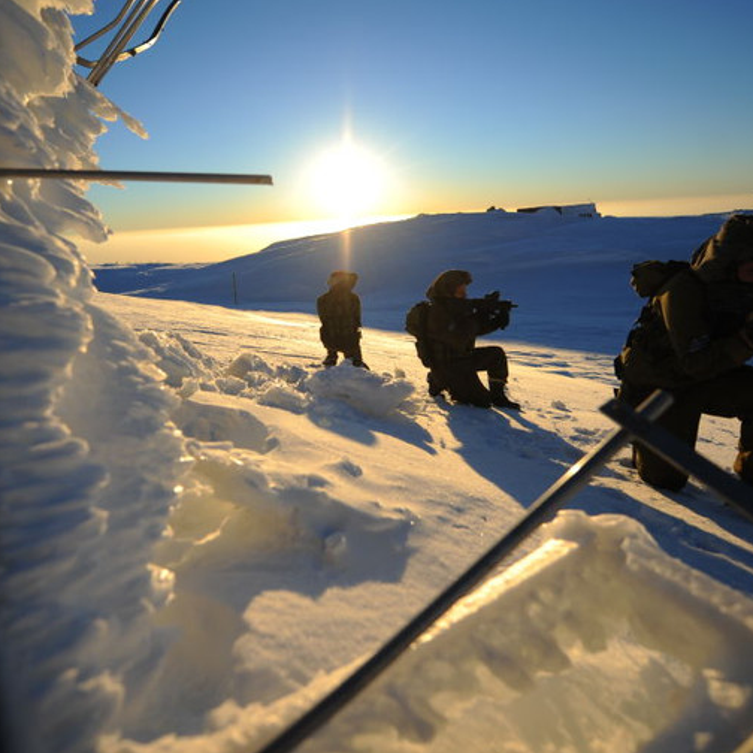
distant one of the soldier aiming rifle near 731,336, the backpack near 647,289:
the backpack
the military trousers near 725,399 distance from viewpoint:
2.39 metres
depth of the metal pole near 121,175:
1.32 metres
